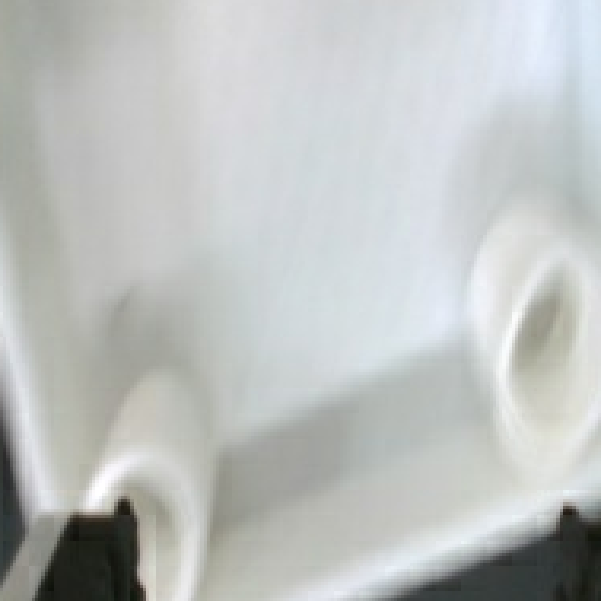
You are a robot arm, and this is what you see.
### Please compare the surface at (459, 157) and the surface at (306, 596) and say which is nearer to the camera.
The surface at (459, 157)

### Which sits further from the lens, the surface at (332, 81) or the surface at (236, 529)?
The surface at (236, 529)

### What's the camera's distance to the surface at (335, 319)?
16.1 cm

